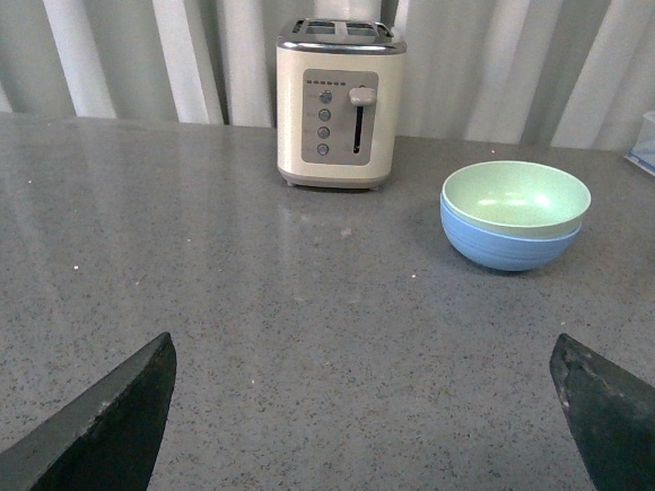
Please report how much more distance separates the camera from the spot at (172, 116) than from the green bowl at (516, 198).
[1] 39.4 in
[2] 22.1 in
[3] 12.4 in
[3] 12.4 in
Checking: how far is the blue bowl at (506, 246) from my camera right now?
[1] 16.2 in
[2] 8.4 in
[1] 16.2 in
How far off is the spot at (305, 444) from whoever took this picture?
[1] 33.2 in
[2] 19.1 in
[3] 11.0 in
[4] 6.3 in
[3] 11.0 in
Distance between the blue bowl at (506, 246) and the green bowl at (516, 198) please
[1] 4.8 in
[2] 7.0 in
[1] 4.8 in
How much distance separates the camera from the spot at (88, 14)?
[1] 28.7 in
[2] 49.5 in
[1] 28.7 in
Could you figure out which of the spot at (457, 231) and the spot at (131, 417) is farther away?
[1] the spot at (457, 231)
[2] the spot at (131, 417)
[1] the spot at (457, 231)
Using depth, how far is the spot at (88, 14) from the spot at (457, 231)?
[1] 230.1 in
[2] 55.7 in
[3] 113.2 in
[4] 27.4 in
[4] 27.4 in
Q: distance between the spot at (483, 254) and the spot at (147, 282)?
[1] 12.4 in
[2] 21.3 in
[3] 7.3 in
[4] 36.5 in
[1] 12.4 in
